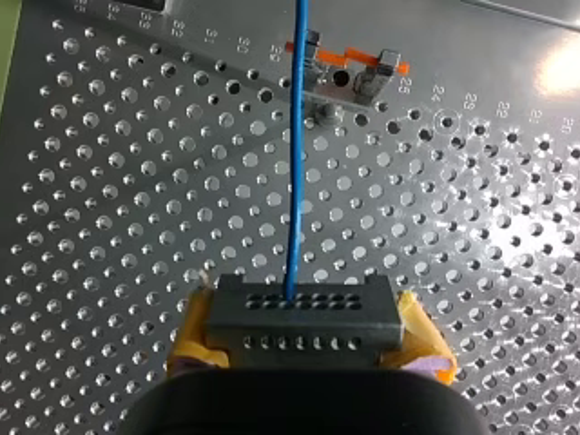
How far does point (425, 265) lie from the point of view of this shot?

Roughly 13.5 inches.

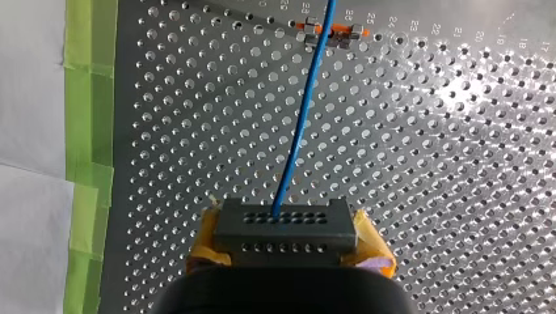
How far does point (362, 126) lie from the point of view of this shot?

Roughly 15.3 inches.

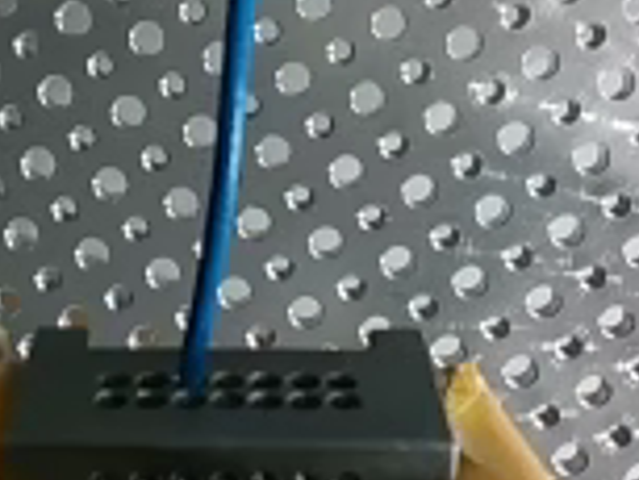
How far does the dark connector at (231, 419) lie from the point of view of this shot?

Roughly 4.7 inches.

